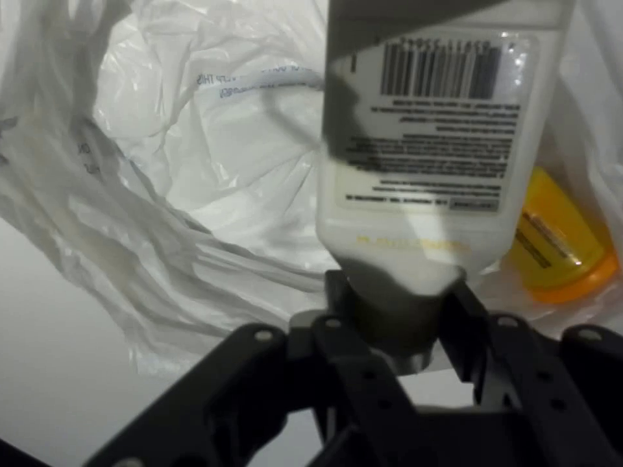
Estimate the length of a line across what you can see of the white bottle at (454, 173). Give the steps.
True size ≈ 5.4 cm
Endpoints: (319, 164), (529, 179)
Apparent size = √((529 - 319)² + (179 - 164)²) = 211 px
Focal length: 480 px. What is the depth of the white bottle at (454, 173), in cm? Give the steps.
Depth = focal length × true size / apparent size = 480 × 5.4 / 211 = 12.3 cm
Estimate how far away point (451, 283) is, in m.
0.138
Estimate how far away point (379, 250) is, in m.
0.133
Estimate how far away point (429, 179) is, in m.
0.123
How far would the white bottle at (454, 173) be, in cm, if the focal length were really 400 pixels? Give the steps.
Depth = focal length × true size / apparent size = 400 × 5.4 / 211 = 10.2 cm
